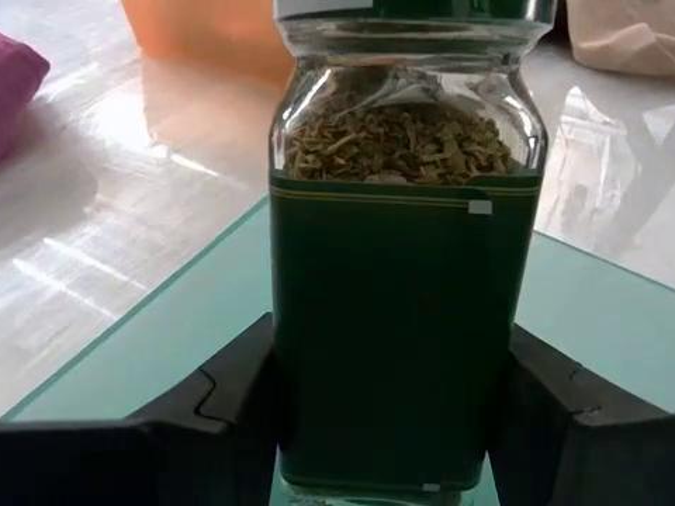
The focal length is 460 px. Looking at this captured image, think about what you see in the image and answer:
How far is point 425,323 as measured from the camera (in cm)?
7.5

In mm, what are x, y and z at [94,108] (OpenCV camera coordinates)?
(-142, -85, 264)

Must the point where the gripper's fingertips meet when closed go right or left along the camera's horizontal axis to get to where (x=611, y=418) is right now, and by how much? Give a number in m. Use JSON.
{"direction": "right", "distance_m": 0.028}

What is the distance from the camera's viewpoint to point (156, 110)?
0.267 metres

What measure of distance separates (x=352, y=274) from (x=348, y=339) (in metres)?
0.012

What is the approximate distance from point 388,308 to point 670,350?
0.507 feet

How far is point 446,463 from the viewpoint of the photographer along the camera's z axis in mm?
83

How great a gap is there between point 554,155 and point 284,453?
23.5 cm

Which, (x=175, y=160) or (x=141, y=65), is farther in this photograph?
(x=141, y=65)

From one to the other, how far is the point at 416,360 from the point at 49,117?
0.269 metres

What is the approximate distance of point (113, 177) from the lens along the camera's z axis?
0.728ft

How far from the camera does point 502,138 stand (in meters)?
0.069

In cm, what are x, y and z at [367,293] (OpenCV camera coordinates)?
(0.5, 0.7, 7.5)

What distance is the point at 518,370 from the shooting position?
76mm

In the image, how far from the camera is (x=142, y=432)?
3.6cm

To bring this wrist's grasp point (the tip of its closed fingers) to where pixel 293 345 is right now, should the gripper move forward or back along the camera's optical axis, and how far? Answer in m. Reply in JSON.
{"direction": "back", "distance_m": 0.030}

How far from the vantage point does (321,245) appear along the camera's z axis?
7.3cm

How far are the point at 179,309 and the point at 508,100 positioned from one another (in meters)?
0.140

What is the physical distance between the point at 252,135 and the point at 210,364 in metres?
0.199

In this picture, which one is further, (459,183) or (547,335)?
(547,335)

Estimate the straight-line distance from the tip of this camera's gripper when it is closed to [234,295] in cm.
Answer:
8.3

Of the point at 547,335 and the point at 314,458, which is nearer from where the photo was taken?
the point at 314,458

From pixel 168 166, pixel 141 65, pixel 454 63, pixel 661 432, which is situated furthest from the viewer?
pixel 141 65

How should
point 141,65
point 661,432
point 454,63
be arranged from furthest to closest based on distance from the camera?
point 141,65, point 454,63, point 661,432

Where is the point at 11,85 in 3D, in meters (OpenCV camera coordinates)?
(-0.154, -0.079, 0.211)

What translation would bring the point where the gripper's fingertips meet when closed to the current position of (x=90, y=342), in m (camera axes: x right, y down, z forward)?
(-0.096, 0.012, 0.049)

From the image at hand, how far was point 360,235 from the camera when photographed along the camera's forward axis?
72 mm
